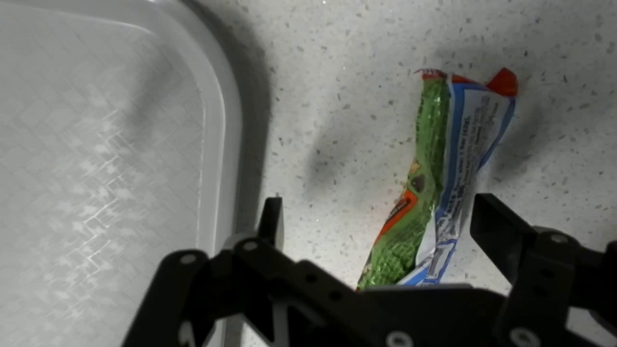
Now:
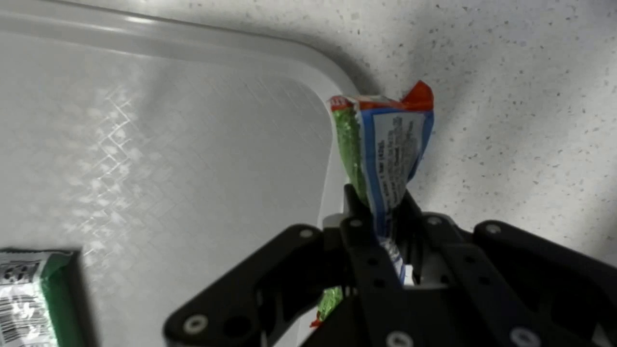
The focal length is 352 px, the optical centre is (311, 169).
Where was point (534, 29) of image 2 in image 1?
out of view
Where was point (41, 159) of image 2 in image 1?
out of view
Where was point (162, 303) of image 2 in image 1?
[16, 318]
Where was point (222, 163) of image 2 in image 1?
[63, 143]
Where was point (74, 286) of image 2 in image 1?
out of view
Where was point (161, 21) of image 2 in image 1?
out of view
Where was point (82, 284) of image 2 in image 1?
out of view
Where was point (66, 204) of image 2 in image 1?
out of view
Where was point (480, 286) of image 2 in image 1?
on the gripper
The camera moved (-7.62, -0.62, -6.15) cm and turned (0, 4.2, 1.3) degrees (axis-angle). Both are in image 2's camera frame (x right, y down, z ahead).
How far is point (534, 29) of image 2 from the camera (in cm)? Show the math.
Match in image 1: out of view, so can't triangulate
Depth ≈ 21.5 cm
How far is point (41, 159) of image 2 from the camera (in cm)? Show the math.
Match in image 1: out of view, so can't triangulate
Depth ≈ 21.1 cm
